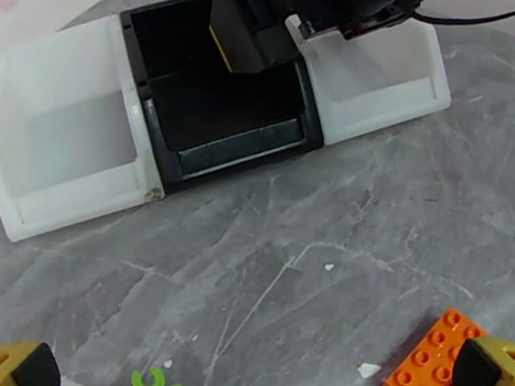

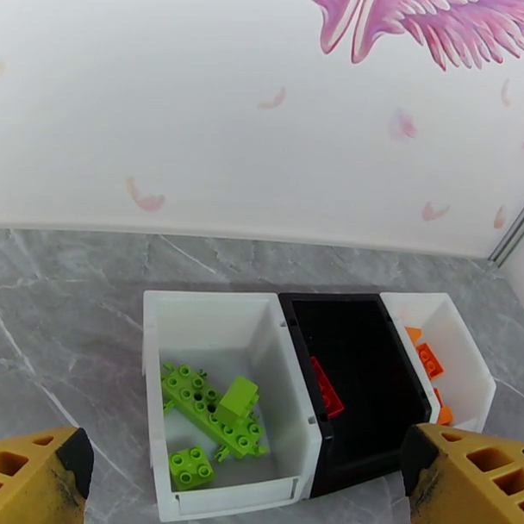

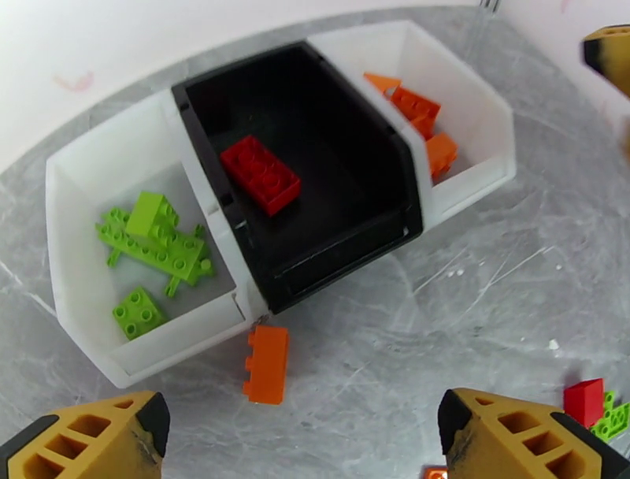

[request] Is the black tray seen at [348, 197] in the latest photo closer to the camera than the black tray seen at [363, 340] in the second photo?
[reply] yes
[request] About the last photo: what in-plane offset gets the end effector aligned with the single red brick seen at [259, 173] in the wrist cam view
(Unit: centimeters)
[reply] 3.7 cm left, 2.0 cm up
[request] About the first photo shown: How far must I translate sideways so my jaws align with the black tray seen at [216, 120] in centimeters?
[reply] 3.0 cm left
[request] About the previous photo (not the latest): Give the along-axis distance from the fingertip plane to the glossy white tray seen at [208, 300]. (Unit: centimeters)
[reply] 20.6 cm
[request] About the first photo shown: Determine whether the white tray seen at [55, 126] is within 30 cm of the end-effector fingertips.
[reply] no
